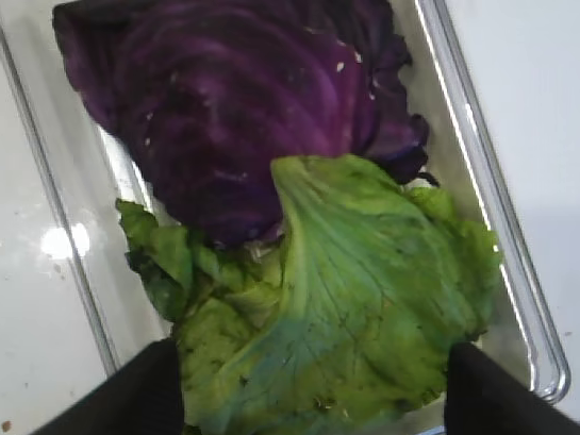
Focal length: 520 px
Operator: Looking at the image, is the cabbage near <211, 89> situated on the gripper's left or right?
Robot: left
Operator: How far is the cabbage near <211, 89> in front of your fingers, counting only the gripper's forward direction? Give it in inches. A rough figure will do.
Robot: 3 inches
Operator: Up or down from the gripper's aim in the wrist cam: how far to the cabbage near <211, 89>? Give it in inches. A rough figure will do.
Robot: up by 2 inches
